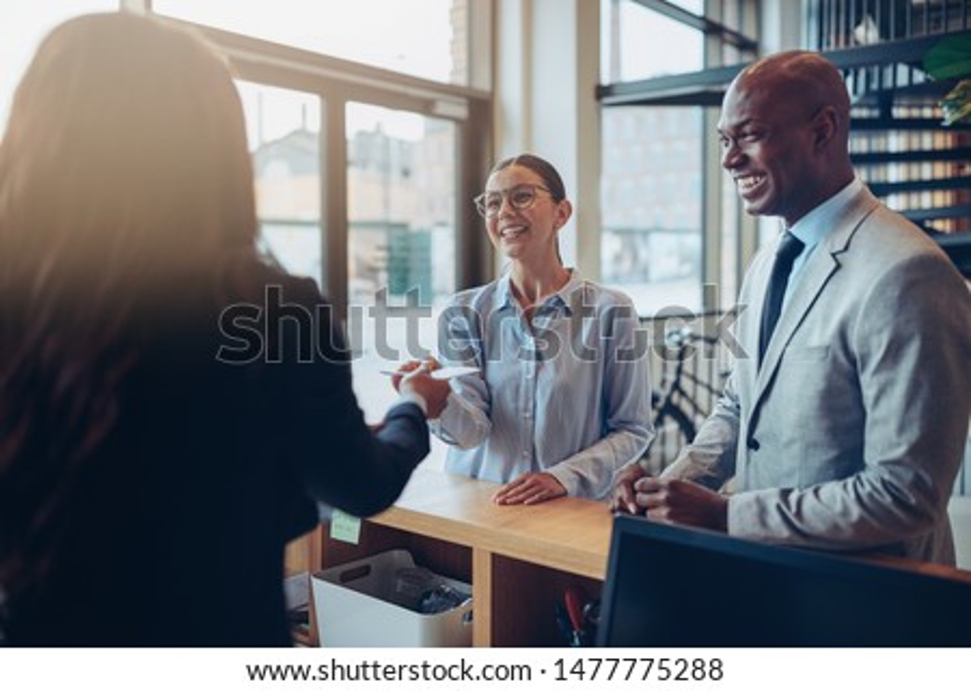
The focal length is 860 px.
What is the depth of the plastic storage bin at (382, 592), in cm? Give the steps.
Endpoints: (311, 597), (472, 597)
True size ~ 26.5 cm
Size in the image = 472 - 311 = 161 px
Depth = focal length * true size / size in the image = 860 * 26.5 / 161 = 141.6 cm
